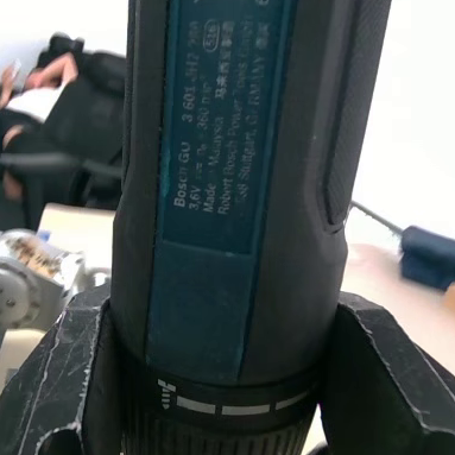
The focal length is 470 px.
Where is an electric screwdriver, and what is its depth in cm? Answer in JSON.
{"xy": [252, 57], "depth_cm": 5.7}
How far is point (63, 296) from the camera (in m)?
0.315
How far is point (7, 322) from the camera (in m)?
0.314
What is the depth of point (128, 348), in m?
0.075
